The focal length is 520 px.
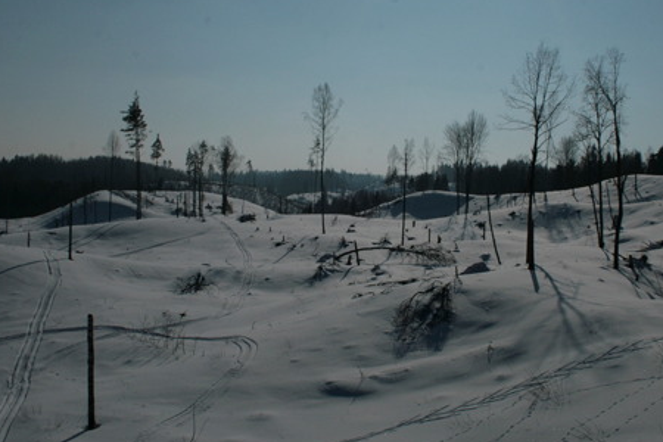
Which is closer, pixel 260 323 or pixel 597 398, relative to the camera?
pixel 597 398

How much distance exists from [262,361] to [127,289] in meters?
13.0

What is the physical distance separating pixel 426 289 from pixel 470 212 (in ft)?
156

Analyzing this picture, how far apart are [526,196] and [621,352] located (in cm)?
5345

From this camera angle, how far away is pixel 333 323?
52.7ft

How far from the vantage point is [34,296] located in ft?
69.8

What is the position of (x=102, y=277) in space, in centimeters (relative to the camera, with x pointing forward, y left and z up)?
(2600, 1156, -289)

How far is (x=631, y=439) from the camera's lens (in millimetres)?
7734

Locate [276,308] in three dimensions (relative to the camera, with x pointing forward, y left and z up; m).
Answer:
(20.73, 2.22, -3.53)

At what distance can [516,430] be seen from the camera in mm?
8930

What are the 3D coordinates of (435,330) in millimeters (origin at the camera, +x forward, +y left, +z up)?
(14603, -2902, -3090)

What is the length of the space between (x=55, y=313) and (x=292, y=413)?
42.9 ft

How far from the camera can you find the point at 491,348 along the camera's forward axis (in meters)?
12.8

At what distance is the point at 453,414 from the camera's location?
10.1 metres

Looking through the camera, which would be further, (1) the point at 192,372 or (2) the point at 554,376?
(1) the point at 192,372

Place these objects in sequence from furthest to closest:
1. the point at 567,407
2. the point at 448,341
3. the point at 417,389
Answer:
the point at 448,341, the point at 417,389, the point at 567,407

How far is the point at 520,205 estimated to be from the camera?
56.8 meters

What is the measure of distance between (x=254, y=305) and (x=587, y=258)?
61.3 ft

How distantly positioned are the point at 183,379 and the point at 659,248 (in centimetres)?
3044

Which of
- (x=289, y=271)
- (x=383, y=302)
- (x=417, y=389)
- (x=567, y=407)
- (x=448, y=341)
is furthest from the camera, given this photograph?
(x=289, y=271)

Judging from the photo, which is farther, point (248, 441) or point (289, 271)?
point (289, 271)

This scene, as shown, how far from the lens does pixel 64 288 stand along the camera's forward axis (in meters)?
22.6

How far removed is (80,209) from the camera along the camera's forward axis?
2932 inches
